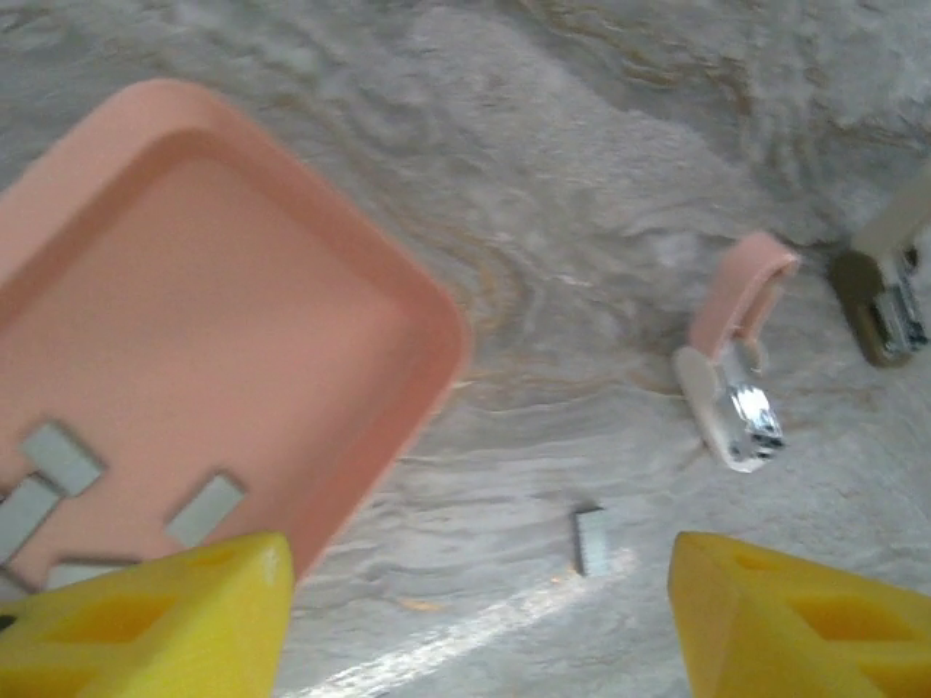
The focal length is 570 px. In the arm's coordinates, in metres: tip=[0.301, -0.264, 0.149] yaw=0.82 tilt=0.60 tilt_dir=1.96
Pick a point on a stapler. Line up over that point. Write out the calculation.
Stapler: at (735, 364)
Where the gripper would land: (386, 471)
Offset right in the picture ≈ 0.142 m
Offset up in the picture ≈ 0.042 m
Picture right, in the arm's axes = (cos(yaw), sin(yaw)) = (cos(0.82), sin(0.82)) = (0.682, 0.731)
Picture up, in the arm's axes = (-sin(yaw), cos(yaw)) = (-0.731, 0.682)
Move = offset right × picture right + offset up × picture up = 0.142 × (0.682, 0.731) + 0.042 × (-0.731, 0.682) = (0.066, 0.132) m
New position = tip + move = (0.301, -0.264) + (0.066, 0.132) = (0.367, -0.132) m
Length of the move = √(0.066² + 0.132²) = 0.148 m
Lined up already (within 0.02 m)? 0.148 ≥ 0.02, so no
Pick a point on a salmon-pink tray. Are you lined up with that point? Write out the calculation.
Salmon-pink tray: at (364, 277)
Where the gripper would land: (386, 471)
Offset right in the picture ≈ -0.010 m
Offset up in the picture ≈ 0.075 m
Picture right, in the arm's axes = (cos(yaw), sin(yaw)) = (cos(0.82), sin(0.82)) = (0.682, 0.731)
Picture up, in the arm's axes = (-sin(yaw), cos(yaw)) = (-0.731, 0.682)
Move = offset right × picture right + offset up × picture up = -0.010 × (0.682, 0.731) + 0.075 × (-0.731, 0.682) = (-0.062, 0.044) m
New position = tip + move = (0.301, -0.264) + (-0.062, 0.044) = (0.239, -0.220) m
Length of the move = √((-0.062)² + 0.044²) = 0.076 m
Lined up (within 0.02 m)? 0.076 ≥ 0.02, so no
